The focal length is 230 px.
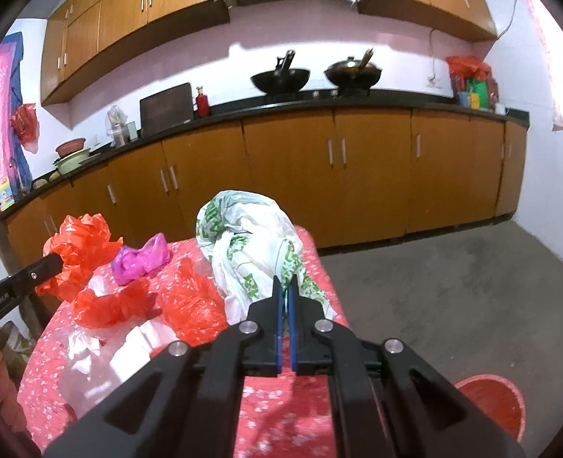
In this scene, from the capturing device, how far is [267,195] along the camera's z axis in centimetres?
101.2

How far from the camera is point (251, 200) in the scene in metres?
0.182

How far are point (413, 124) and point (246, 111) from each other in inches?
29.80

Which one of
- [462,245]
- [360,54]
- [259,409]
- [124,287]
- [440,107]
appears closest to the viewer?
[259,409]

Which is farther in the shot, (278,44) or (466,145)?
(278,44)

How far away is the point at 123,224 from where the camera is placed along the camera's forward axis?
3.504ft

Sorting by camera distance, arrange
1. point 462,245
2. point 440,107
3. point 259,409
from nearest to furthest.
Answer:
point 259,409 → point 440,107 → point 462,245

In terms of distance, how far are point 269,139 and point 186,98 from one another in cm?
85.1

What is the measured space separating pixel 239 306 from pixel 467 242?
1.462 m

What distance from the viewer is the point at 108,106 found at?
1226mm

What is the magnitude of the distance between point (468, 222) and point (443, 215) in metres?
0.268

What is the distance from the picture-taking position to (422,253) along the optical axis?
3.476ft

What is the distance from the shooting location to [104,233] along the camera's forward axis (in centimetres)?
18.3

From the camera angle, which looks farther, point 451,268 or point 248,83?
point 248,83

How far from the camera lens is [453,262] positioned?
0.936 m

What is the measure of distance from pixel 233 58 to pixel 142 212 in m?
1.120

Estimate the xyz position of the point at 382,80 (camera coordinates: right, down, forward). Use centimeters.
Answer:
(70.1, -103.5, 121.2)

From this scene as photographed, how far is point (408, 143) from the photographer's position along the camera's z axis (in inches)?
35.06

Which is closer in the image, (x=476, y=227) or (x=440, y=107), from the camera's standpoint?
(x=440, y=107)

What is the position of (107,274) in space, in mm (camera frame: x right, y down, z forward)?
(-380, 101, 381)

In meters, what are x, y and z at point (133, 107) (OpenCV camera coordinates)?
(-1.130, -0.913, 1.262)

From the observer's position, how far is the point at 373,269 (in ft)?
3.420

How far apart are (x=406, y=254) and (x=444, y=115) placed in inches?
30.19
